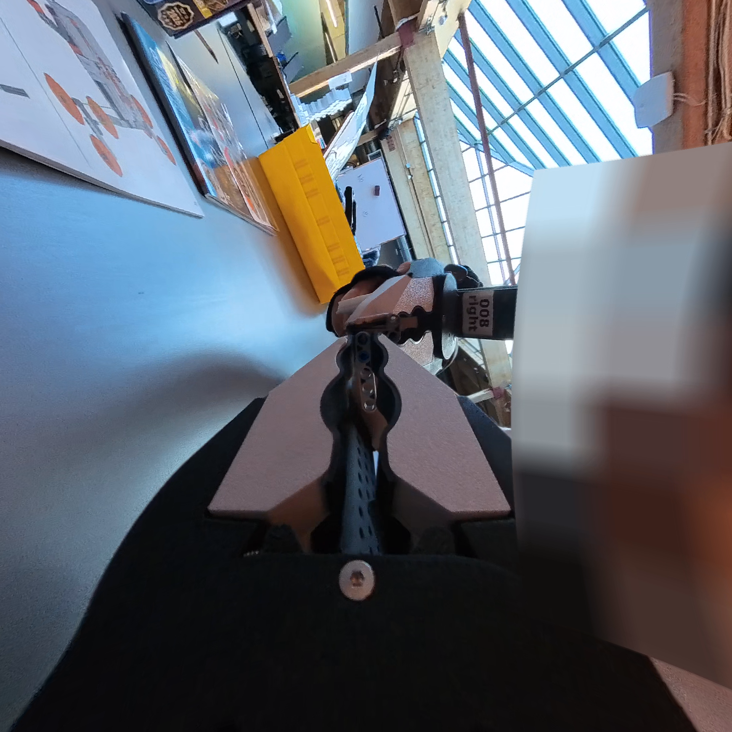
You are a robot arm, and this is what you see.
Compute the depth of the surface at x=190, y=400 in camera coordinates. Report lengths in cm. Number only. 14.4
What's the camera depth reading for the surface at x=520, y=4 (cm)? Number only. 436.9
Range to the surface at x=357, y=544 (cm)? Number only. 22.9
How far back from the lens is the surface at x=53, y=297 (cm)? Number only. 10.0
Is the surface at x=559, y=715 or is the long grey perforated beam @ x=366, y=382 the farther one from the camera? long grey perforated beam @ x=366, y=382
